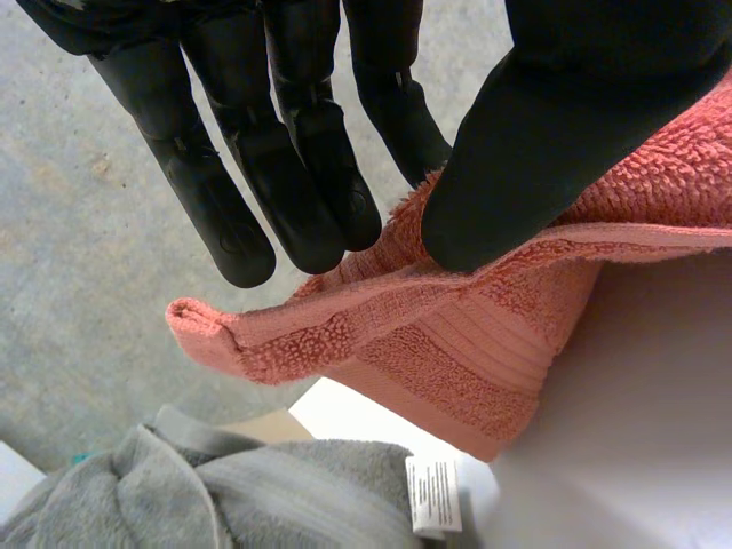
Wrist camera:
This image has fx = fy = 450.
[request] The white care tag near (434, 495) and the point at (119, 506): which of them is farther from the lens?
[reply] The point at (119, 506)
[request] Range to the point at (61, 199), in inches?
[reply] 22.2 inches
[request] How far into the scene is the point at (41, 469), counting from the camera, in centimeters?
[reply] 57.2 centimeters
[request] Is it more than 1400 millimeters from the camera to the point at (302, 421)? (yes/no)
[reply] No
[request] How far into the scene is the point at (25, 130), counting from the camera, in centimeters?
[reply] 55.1 centimeters
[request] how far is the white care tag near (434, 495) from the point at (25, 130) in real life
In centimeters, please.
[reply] 62.9 centimeters
